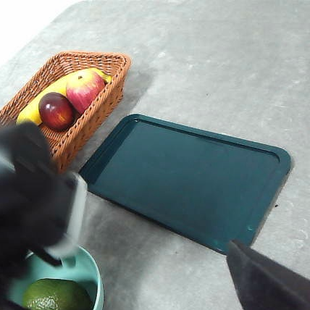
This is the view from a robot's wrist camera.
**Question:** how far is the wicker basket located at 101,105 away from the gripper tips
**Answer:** About 44.0 cm from the wicker basket located at 101,105.

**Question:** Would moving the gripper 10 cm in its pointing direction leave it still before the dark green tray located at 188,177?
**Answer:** Yes

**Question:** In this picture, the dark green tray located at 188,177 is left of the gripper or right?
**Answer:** Right, as far as I can tell.

